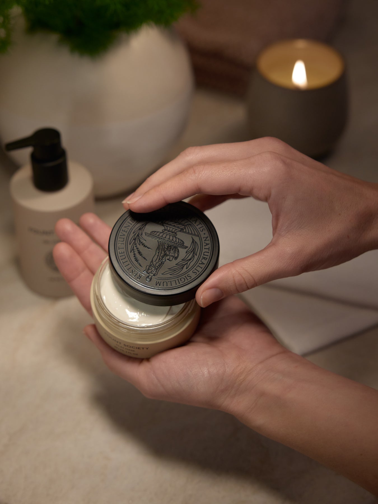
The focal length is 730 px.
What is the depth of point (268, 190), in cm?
50.1
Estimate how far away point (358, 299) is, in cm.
61.5
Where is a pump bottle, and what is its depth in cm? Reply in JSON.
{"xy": [46, 206], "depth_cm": 58.2}
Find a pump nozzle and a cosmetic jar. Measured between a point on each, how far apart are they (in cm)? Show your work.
Pump nozzle: pixel (45, 158), depth: about 56.6 cm
Cosmetic jar: pixel (153, 279), depth: about 48.7 cm
Offset in the image plane: about 12.6 cm
Depth offset = 56.6 - 48.7 = 7.9 cm
Straight-line distance = sqrt(offset in the image plane^2 + depth offset^2) = sqrt(12.6^2 + 7.9^2) = 14.9 cm
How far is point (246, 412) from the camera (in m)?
0.516
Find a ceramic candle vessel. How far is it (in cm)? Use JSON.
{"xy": [299, 95], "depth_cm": 65.6}
